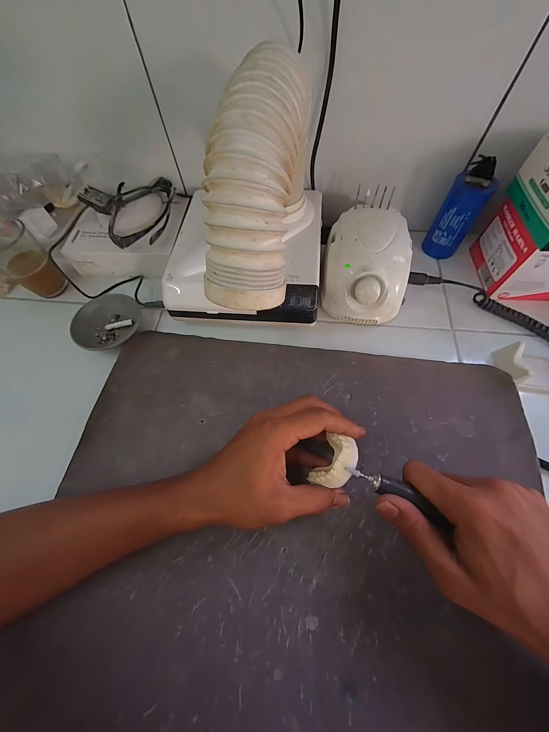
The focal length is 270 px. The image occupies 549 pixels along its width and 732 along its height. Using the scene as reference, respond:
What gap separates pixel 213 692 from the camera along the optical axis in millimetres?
215

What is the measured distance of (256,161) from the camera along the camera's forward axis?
15.3 centimetres

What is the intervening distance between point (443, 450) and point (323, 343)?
18.1 cm

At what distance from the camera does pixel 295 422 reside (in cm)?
23.0

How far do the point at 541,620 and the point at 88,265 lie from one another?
59.8 centimetres

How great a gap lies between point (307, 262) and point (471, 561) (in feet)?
1.029

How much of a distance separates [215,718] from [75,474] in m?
0.246

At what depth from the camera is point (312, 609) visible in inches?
9.29

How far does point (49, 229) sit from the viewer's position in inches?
16.09

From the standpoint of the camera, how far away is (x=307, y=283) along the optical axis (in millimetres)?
316

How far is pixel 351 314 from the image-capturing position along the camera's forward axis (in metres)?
0.345

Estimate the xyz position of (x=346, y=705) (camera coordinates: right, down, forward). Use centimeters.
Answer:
(5.6, 26.3, 20.9)

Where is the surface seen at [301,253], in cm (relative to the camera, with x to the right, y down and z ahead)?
(3.3, -14.0, 33.7)

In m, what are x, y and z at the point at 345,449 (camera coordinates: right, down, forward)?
(0.062, 0.073, 0.236)

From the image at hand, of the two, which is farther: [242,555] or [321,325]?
[321,325]

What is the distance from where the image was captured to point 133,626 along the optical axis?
0.238 meters

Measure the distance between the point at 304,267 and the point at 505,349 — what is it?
0.861 ft

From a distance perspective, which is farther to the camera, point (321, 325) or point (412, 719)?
point (321, 325)

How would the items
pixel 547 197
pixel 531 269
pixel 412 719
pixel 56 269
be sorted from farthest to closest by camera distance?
pixel 56 269 > pixel 531 269 > pixel 547 197 > pixel 412 719

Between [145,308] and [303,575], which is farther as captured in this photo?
[145,308]

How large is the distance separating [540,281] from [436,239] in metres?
0.138

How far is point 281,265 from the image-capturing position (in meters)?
0.193

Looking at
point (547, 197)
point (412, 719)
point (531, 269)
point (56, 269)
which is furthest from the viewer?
point (56, 269)
